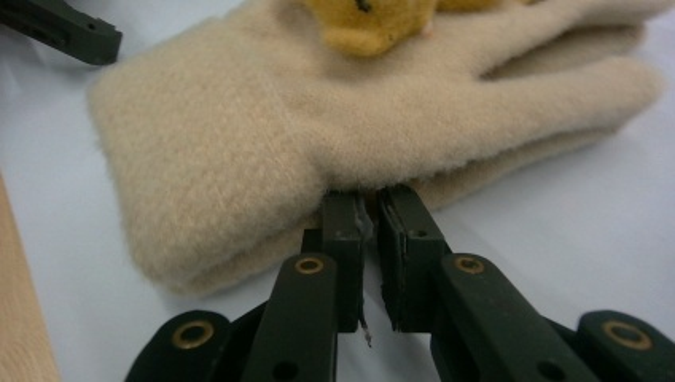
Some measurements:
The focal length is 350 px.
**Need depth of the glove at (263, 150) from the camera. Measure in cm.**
8 cm

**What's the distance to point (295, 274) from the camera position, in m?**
0.07 m

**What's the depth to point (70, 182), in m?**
0.14 m

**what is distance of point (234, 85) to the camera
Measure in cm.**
9 cm

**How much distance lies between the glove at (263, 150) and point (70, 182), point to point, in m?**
0.11 m

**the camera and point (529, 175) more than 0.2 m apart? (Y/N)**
N

